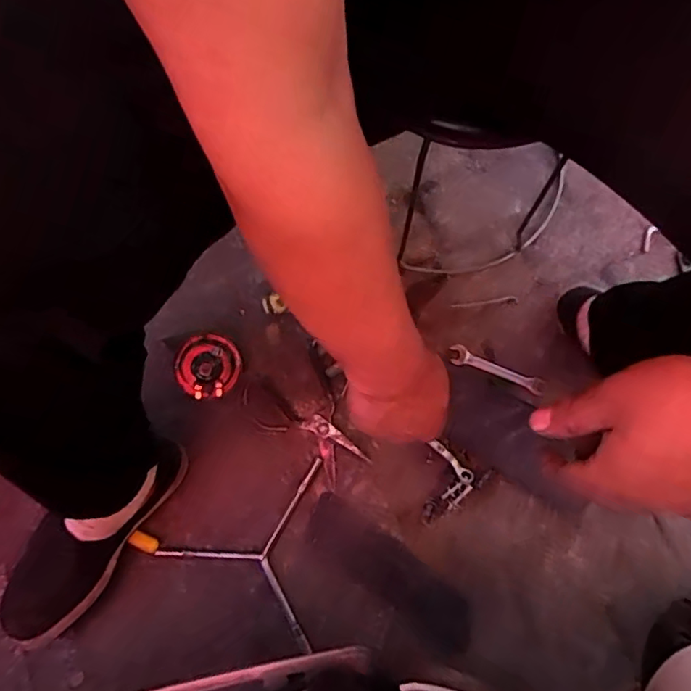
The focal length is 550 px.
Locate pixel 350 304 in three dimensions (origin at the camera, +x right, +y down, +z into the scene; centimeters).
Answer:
(0.3, -2.5, 33.7)

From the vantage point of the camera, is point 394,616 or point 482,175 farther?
point 482,175

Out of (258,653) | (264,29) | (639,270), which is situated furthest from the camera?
(639,270)

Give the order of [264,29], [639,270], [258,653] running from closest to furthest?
[264,29] < [258,653] < [639,270]

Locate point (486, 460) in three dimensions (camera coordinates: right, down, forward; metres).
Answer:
(0.184, 0.151, 0.728)

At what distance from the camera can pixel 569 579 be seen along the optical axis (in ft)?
2.326

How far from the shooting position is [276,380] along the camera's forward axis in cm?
77.6

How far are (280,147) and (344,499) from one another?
564mm

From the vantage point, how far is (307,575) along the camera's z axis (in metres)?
0.705

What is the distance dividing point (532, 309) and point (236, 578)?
540mm

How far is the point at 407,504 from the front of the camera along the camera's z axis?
0.732 m

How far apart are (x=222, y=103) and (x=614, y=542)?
28.14 inches

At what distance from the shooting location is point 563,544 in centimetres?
71.7

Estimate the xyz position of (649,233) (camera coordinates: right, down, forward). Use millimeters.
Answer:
(438, -162, 789)

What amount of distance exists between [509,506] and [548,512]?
51 millimetres

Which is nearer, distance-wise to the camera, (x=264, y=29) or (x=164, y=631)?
(x=264, y=29)

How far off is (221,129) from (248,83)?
24 mm

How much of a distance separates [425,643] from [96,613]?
1.350 feet

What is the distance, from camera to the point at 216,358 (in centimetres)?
72.9

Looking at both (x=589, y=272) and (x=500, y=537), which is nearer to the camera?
(x=500, y=537)

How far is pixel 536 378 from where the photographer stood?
2.498 feet

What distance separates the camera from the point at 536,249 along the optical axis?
31.82 inches

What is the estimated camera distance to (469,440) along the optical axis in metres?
0.736
